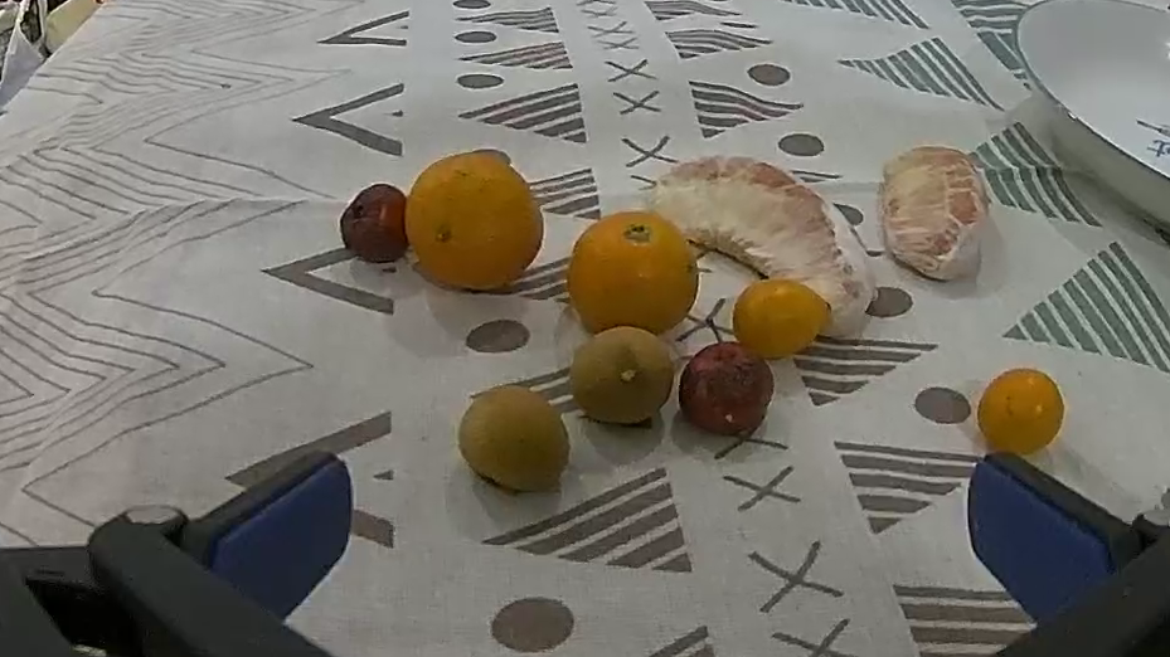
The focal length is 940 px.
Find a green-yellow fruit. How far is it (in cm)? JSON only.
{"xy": [621, 376], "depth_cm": 24.2}
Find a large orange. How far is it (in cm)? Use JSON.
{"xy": [474, 218], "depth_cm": 27.2}
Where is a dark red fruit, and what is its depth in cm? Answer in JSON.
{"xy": [726, 383], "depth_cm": 24.7}
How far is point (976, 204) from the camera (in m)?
0.318
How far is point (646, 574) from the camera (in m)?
0.215
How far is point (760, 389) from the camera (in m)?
0.250
